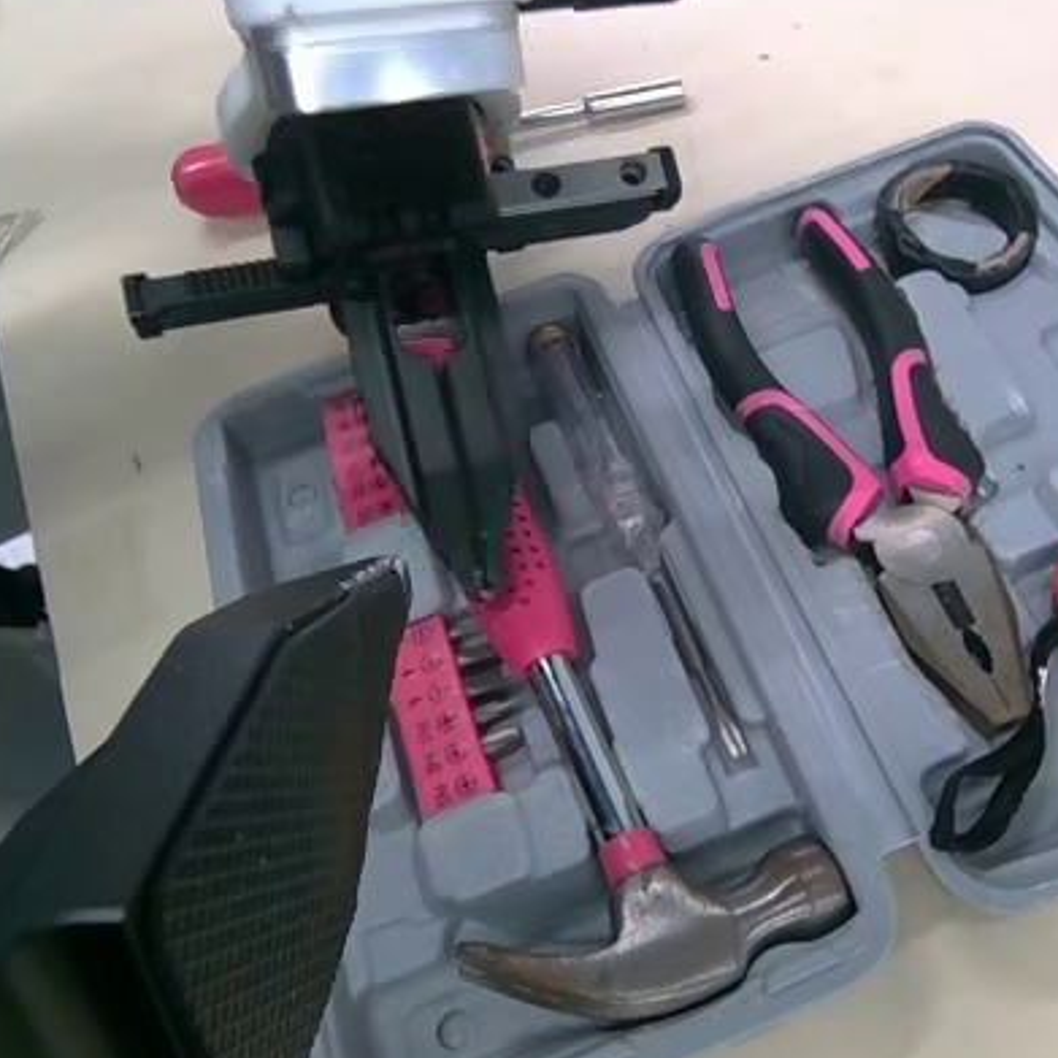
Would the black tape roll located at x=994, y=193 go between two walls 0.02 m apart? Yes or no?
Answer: No.
